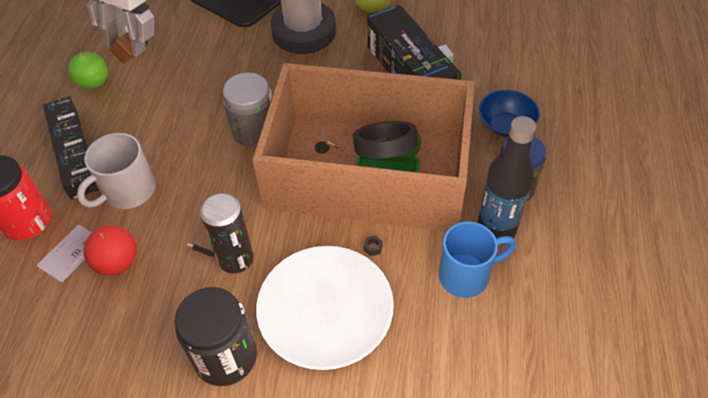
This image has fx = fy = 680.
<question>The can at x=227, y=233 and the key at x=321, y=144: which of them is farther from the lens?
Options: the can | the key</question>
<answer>the key</answer>
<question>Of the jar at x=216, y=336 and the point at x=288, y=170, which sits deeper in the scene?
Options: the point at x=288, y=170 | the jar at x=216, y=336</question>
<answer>the point at x=288, y=170</answer>
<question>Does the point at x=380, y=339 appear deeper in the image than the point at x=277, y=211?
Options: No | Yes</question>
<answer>No</answer>
